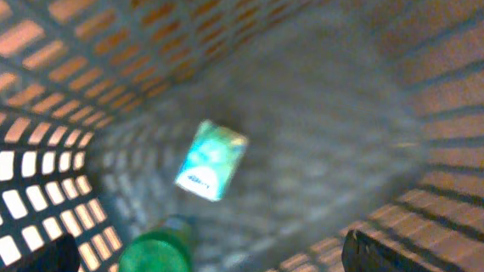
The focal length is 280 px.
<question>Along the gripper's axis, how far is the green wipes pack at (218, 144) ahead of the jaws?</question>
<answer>19.0 centimeters</answer>
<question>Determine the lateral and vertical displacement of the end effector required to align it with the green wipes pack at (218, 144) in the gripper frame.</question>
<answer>right: 0.6 centimeters and down: 5.0 centimeters</answer>
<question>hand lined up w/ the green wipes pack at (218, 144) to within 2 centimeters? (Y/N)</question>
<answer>N</answer>
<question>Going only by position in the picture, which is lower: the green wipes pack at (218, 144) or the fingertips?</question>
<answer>the fingertips</answer>
